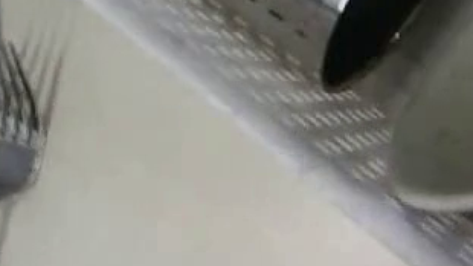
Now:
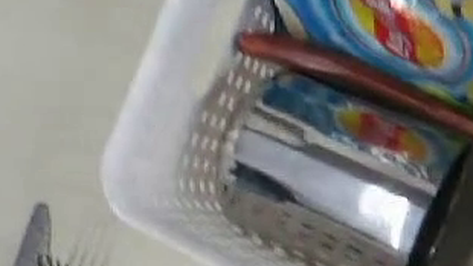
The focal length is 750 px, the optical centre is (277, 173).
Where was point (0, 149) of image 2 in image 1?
out of view
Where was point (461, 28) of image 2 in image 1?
out of view
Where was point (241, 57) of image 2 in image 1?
out of view
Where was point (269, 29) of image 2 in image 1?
out of view
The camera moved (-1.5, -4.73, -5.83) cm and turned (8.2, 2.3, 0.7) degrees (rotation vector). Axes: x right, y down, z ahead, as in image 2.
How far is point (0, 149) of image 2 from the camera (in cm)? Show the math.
Match in image 1: out of view, so can't triangulate
Depth by eye ≈ 38.2 cm
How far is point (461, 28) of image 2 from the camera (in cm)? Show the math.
Match in image 1: out of view, so can't triangulate
Depth by eye ≈ 22.7 cm
